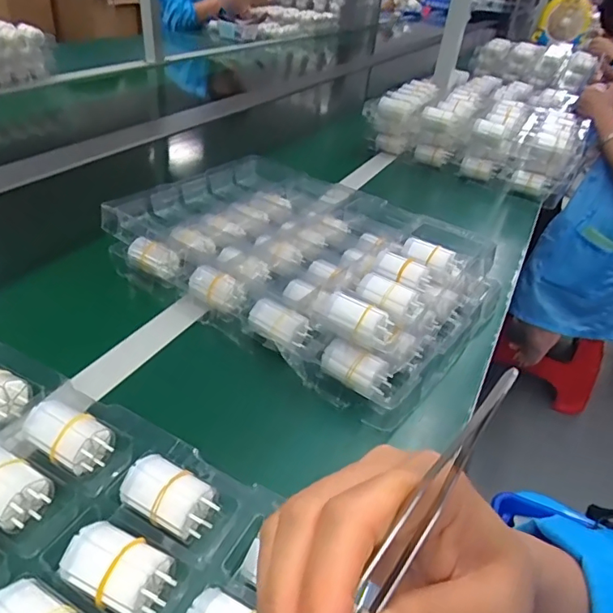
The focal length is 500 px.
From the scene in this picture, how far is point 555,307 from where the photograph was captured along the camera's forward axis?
1299 millimetres

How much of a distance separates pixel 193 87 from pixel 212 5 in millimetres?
347

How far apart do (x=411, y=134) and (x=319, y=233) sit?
0.413 metres

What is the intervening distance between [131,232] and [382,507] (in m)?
0.501

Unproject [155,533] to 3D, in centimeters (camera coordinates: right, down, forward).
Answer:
(-9.8, 14.7, 32.3)

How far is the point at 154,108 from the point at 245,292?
3.846ft

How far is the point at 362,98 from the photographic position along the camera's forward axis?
77.99 inches

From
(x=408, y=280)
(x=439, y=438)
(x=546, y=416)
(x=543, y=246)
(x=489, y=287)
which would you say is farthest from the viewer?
(x=546, y=416)

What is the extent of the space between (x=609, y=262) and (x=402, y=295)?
3.253 feet

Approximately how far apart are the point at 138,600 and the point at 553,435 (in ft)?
4.700

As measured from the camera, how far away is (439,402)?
0.472m

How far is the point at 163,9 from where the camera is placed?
1865mm

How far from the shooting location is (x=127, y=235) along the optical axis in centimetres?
57.8

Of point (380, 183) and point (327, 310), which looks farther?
point (380, 183)

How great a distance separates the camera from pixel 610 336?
130.3 cm

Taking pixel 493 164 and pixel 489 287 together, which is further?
pixel 493 164

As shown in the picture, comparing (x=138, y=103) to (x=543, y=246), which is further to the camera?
(x=138, y=103)

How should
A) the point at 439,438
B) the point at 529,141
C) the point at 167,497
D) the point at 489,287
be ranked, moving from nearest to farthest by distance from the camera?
the point at 167,497, the point at 439,438, the point at 489,287, the point at 529,141

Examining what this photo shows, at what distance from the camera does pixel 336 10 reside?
2151mm

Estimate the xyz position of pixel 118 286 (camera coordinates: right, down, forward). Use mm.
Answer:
(-219, -23, 583)

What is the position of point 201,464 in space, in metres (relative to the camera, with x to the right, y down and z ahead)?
(-0.076, 0.114, 0.361)

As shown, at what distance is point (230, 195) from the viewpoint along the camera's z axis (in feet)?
2.247

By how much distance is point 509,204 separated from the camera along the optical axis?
91.0 cm
